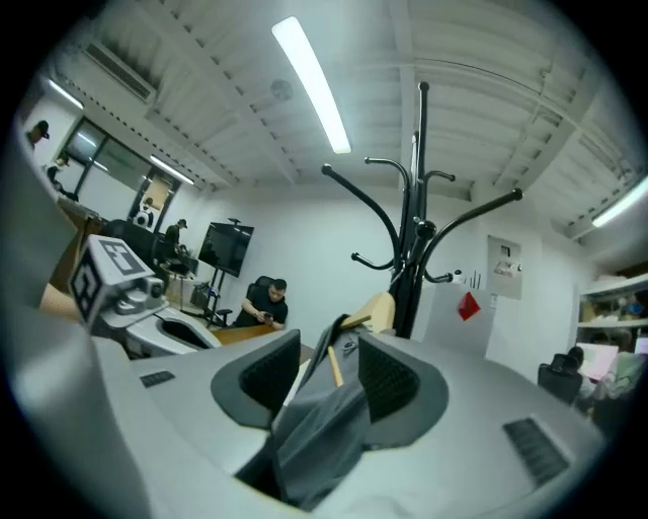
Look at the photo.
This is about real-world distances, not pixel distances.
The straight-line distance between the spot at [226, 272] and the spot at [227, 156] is 2.13 meters.
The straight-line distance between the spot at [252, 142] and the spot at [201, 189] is 2.96 meters.
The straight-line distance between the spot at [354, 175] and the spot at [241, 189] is 2.46 meters.
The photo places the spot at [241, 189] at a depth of 2.91 meters.
